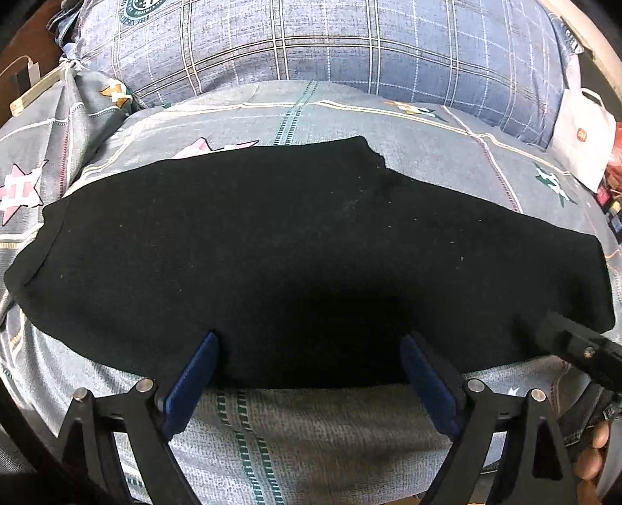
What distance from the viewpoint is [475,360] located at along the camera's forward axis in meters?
0.105

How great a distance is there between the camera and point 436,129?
0.261 meters

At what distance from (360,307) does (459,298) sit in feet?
0.190

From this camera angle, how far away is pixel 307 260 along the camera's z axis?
0.120 meters

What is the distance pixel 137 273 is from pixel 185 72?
15.88 inches

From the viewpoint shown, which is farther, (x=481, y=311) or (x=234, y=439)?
(x=481, y=311)

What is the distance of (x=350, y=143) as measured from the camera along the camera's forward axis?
0.154 meters

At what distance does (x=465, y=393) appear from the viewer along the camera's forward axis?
0.063 m

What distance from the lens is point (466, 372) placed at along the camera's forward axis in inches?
4.07

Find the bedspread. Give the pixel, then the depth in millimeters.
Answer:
(309, 434), 93 millimeters

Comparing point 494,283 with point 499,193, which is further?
point 499,193

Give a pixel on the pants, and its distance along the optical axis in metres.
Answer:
(290, 263), 0.119 metres

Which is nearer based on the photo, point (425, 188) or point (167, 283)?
point (167, 283)

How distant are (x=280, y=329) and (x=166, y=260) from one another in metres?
0.072

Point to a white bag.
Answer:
(580, 135)

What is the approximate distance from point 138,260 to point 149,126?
26.5cm

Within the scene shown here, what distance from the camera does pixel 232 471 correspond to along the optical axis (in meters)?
0.080

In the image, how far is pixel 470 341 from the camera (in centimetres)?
10.8

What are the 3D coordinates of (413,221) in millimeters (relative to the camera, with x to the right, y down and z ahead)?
(58, -18, 134)

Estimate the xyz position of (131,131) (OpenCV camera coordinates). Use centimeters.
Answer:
(-26.1, -18.3, 26.6)
